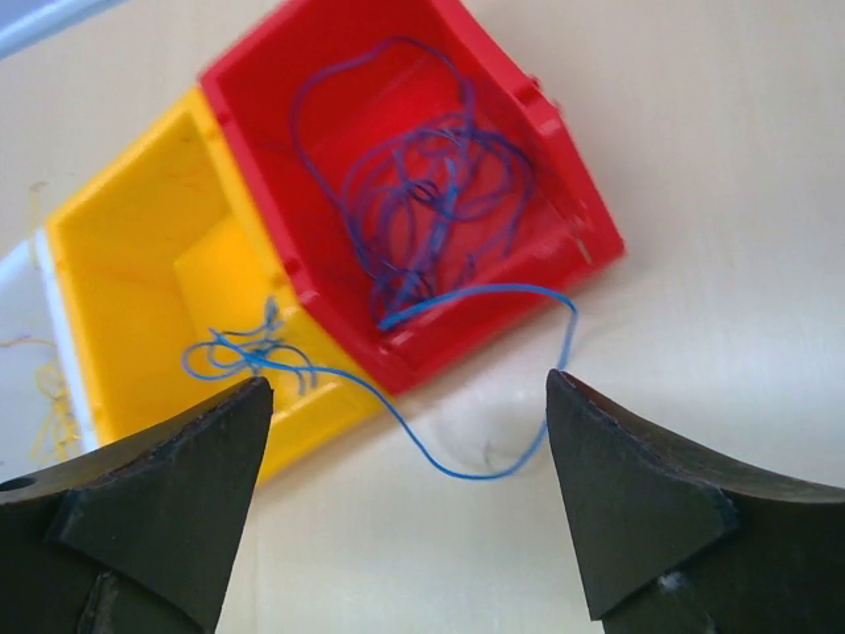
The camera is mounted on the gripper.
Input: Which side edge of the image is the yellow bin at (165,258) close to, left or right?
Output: Left
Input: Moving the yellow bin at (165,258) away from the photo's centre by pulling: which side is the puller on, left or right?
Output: Left
